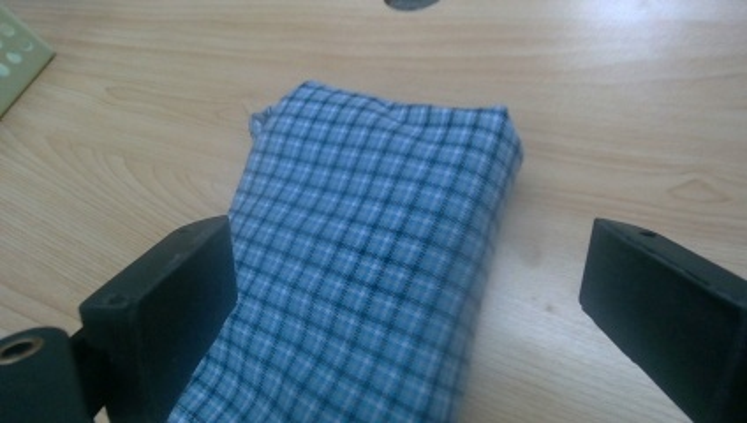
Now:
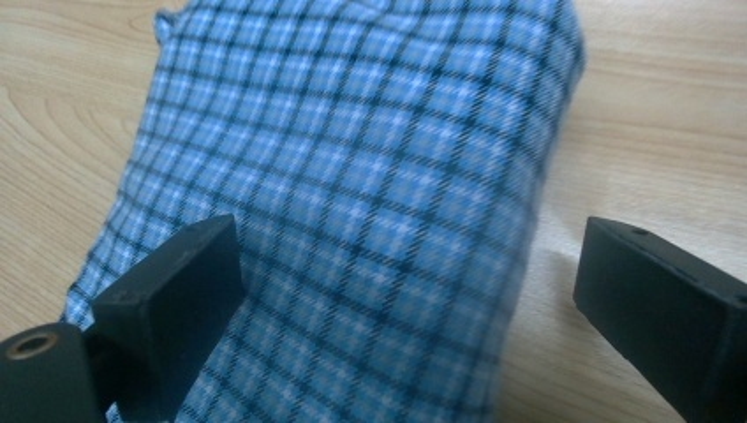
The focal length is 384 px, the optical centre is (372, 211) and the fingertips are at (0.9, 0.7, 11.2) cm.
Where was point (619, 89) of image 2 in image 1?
[553, 168]
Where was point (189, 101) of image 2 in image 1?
[276, 172]
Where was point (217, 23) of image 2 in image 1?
[296, 125]
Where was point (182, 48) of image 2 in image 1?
[272, 139]
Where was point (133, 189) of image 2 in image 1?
[236, 228]
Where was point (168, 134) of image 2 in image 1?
[261, 193]
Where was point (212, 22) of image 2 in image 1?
[293, 124]
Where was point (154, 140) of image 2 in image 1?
[250, 196]
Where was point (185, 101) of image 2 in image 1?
[273, 172]
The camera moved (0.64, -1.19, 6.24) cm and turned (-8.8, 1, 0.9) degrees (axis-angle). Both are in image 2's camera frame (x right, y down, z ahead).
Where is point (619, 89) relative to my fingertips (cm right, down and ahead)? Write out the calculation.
Match in image 1: (553, 168)
Lens distortion: small
Corrected for the turn = (553, 168) rotated by (8.8, -1, -0.9) degrees = (549, 104)
Parallax in x = 549 - 619 = -70 px
Pixels from centre = 549 - 372 = 177 px
Depth = (focal length * move right - pixels from centre * move ahead) / parallax = (384 * 0.64 - 177 * 6.24) / (-70) = (245.76 - 1104.48) / (-70) = -858.72 / (-70) = 12.3 cm
Right of the camera = (x - centre x) * depth / focal length = (619 - 372) * 12.3 / 384 = 7.9 cm
Down from the camera = (y - centre y) * depth / focal length = (89 - 211) * 12.3 / 384 = -3.9 cm
Offset = (right, down, depth) - fingertips = (7.9, -3.9, 12.3) - (0.9, 0.7, 11.2) = (7.0, -4.6, 1.1) cm
Would closing now pinch that exact spot? no
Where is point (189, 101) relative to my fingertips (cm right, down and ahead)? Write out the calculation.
Match in image 1: (276, 172)
Lens distortion: small
Corrected for the turn = (276, 172) rotated by (8.8, -1, -0.9) degrees = (265, 112)
Parallax in x = 265 - 189 = 76 px
Pixels from centre = 265 - 372 = -107 px
Depth = (focal length * move right - pixels from centre * move ahead) / parallax = (384 * 0.64 - (-107) * 6.24) / 76 = (245.76 - (-667.68)) / 76 = 913.44 / 76 = 12.0 cm
Right of the camera = (x - centre x) * depth / focal length = (189 - 372) * 12.0 / 384 = -5.7 cm
Down from the camera = (y - centre y) * depth / focal length = (101 - 211) * 12.0 / 384 = -3.4 cm
Offset = (right, down, depth) - fingertips = (-5.7, -3.4, 12.0) - (0.9, 0.7, 11.2) = (-6.6, -4.1, 0.8) cm
Would closing now pinch that exact spot? no
